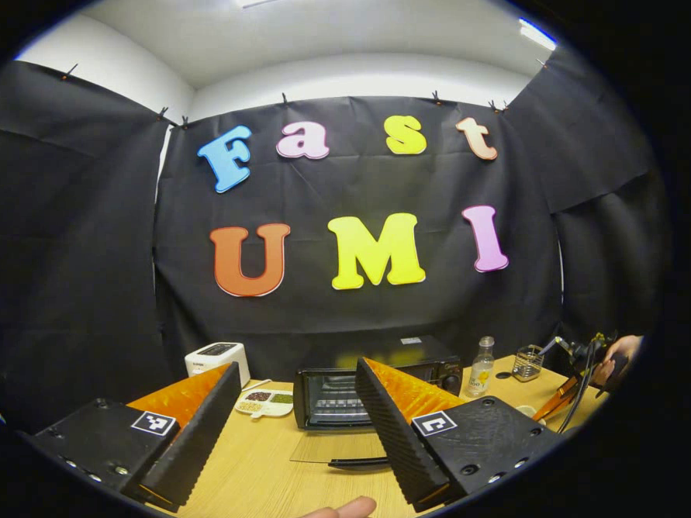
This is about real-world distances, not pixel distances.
The distance of the point at (241, 122) from the point at (376, 189) is about 720 mm.
The camera is separated from the point at (221, 229) by 823 mm.
The actual distance between the point at (151, 360) and the point at (417, 398) is close to 962 mm.
Relative to the camera, the point at (241, 122) sits at a depth of 912 mm.
The image puts the point at (151, 360) at a depth of 624 mm.
Looking through the camera, the point at (417, 398) is about 94 mm away.
The z-distance from the camera to the point at (115, 285) is 554 mm.
Between the point at (221, 229) and the point at (454, 207), the distance is 876 mm.
